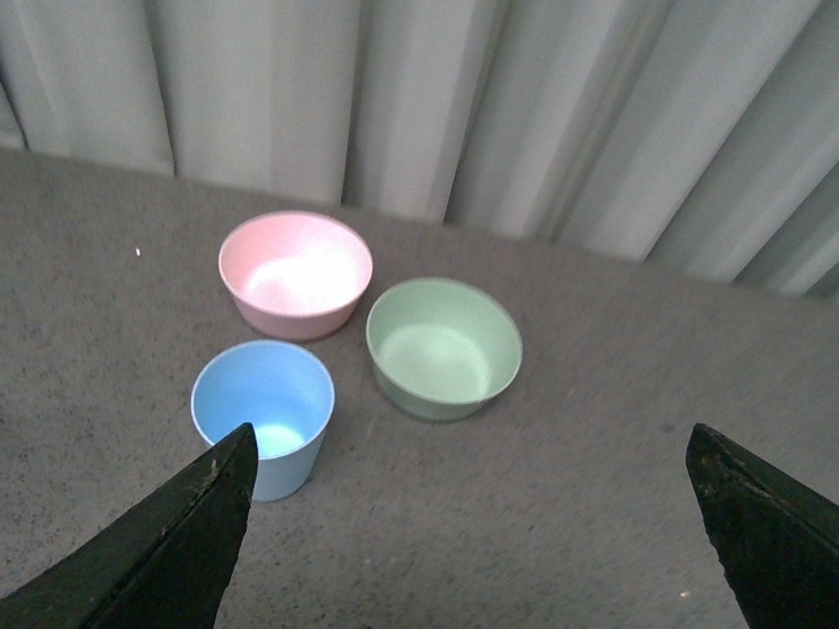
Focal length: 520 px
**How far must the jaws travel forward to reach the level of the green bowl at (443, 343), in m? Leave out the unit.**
0.294

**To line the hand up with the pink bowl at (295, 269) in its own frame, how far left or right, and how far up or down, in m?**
0.120 to the left / 0.123 down

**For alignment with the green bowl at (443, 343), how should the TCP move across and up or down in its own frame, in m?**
0.011 to the right / 0.166 down

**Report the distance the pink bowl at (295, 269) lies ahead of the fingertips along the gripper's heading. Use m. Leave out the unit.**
0.348

